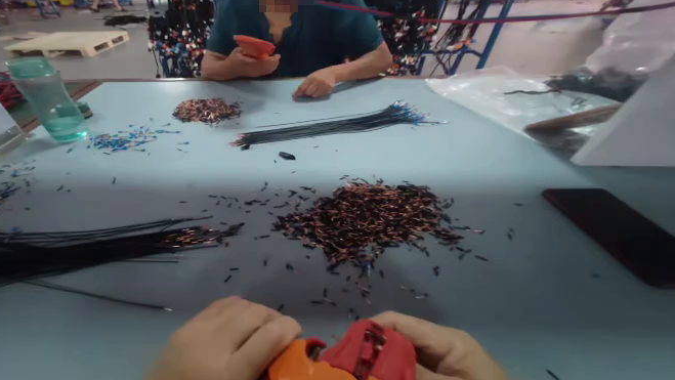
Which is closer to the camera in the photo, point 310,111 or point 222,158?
point 222,158

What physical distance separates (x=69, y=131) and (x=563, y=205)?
2.641 ft

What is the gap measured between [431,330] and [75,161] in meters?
0.558

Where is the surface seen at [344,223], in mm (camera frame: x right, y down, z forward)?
(5, 52, 415)

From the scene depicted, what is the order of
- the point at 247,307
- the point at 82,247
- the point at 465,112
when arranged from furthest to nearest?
1. the point at 465,112
2. the point at 82,247
3. the point at 247,307

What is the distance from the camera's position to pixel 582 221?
478 mm

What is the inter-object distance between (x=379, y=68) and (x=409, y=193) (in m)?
0.579

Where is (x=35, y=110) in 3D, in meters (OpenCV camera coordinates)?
(-0.509, -0.175, 0.434)

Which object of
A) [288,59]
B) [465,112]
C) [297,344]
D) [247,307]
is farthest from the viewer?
[288,59]

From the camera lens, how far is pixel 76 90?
2.261ft

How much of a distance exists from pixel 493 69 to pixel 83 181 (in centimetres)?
99.0

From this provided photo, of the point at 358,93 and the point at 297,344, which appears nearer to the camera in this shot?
the point at 297,344

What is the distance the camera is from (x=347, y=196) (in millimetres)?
457

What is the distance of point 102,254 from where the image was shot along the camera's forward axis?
32.2cm

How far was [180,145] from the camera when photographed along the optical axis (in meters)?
0.519

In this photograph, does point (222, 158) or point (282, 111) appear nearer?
point (222, 158)

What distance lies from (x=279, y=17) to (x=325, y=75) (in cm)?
26.5

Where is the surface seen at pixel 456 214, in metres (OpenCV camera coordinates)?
(0.141, 0.038, 0.459)

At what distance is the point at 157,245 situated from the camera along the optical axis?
13.41 inches

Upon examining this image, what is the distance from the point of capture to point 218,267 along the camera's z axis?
0.338 meters

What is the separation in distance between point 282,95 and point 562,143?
533 mm

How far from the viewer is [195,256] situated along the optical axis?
0.342m

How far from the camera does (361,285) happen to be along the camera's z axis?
1.155ft
